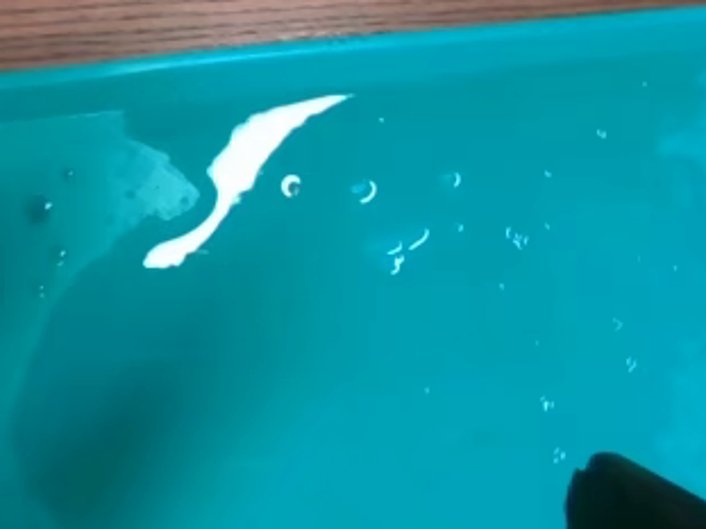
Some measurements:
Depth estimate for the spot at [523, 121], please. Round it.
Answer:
30 centimeters
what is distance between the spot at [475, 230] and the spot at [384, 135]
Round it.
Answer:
5 centimeters
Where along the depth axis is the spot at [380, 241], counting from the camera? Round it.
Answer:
28 centimeters
